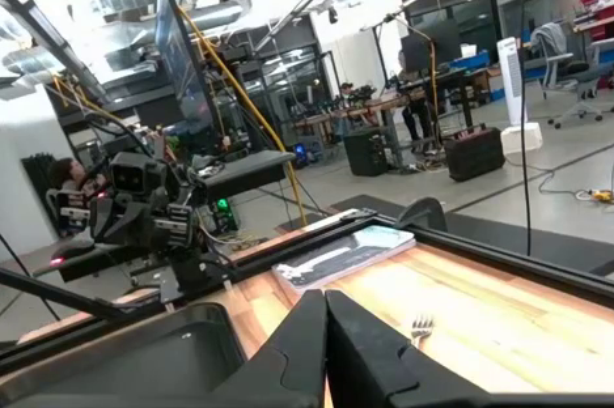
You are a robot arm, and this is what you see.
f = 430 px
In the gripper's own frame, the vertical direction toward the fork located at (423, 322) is down.
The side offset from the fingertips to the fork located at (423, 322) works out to 14 centimetres right.
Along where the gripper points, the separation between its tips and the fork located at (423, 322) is 31 centimetres.
